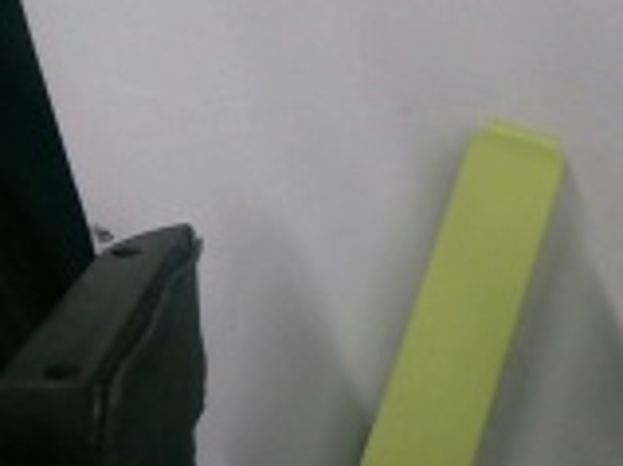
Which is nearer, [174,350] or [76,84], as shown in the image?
[174,350]

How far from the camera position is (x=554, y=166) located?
11.4 cm

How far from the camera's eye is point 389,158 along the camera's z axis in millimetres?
123

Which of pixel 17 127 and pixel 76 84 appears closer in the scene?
pixel 76 84

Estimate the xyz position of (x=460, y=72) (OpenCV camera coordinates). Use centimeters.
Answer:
(2.2, -2.4, 12.5)

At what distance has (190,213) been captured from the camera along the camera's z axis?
0.126m

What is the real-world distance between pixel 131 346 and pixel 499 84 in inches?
2.86

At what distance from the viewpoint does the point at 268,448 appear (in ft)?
0.386

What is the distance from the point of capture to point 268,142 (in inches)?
4.99

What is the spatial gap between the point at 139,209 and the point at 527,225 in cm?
5.6

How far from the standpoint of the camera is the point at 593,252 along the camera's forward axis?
0.116 meters

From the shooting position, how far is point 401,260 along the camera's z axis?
4.72 inches

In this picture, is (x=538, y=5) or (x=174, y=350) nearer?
(x=174, y=350)

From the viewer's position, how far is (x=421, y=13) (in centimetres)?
12.8

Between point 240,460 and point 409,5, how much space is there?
0.233ft

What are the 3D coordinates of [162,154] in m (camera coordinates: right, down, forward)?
(-0.022, -0.012, 0.129)

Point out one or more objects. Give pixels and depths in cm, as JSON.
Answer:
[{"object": "yellow-green plastic clip", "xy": [452, 370], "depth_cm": 11.0}]
